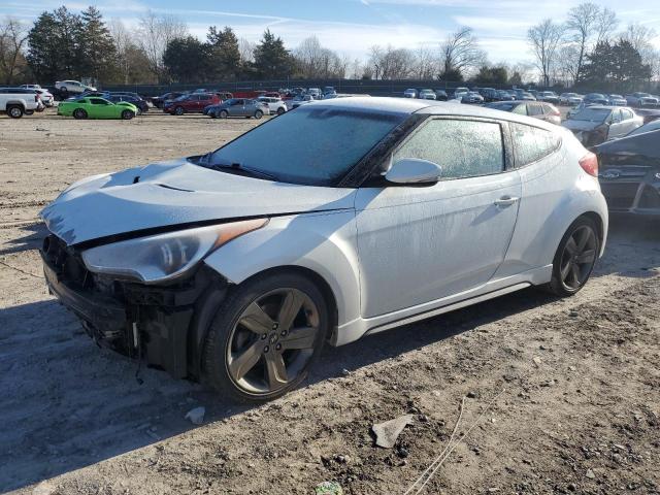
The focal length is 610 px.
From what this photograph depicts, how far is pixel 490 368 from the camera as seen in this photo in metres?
4.09

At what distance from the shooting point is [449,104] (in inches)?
181

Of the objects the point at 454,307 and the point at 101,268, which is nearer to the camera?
the point at 101,268

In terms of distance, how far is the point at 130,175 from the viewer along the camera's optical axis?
4344mm

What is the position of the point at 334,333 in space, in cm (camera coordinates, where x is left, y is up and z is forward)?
(-3, -52, 369)

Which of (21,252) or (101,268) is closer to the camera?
(101,268)

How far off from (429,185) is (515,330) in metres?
1.53

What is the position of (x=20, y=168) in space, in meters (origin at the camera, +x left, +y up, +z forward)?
(6.56, 1.67, 12.95)

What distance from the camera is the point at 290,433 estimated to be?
3256 mm

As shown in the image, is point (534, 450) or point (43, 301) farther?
point (43, 301)

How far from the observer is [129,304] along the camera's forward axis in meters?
3.15

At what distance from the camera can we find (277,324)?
343 cm

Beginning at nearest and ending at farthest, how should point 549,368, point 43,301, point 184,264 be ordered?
point 184,264 < point 549,368 < point 43,301

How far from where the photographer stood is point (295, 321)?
3.59 metres

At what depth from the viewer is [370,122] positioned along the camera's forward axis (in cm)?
420

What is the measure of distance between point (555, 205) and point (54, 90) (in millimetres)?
65313

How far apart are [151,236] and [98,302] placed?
0.44m

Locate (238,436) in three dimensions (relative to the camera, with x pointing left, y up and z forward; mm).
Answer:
(478, -991, 3205)

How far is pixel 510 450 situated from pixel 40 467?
232cm

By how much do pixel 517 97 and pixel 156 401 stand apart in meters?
70.3

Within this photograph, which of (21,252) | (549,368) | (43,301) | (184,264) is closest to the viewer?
(184,264)

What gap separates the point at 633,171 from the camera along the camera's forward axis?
7.90 meters

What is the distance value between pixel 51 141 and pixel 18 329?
17303 mm
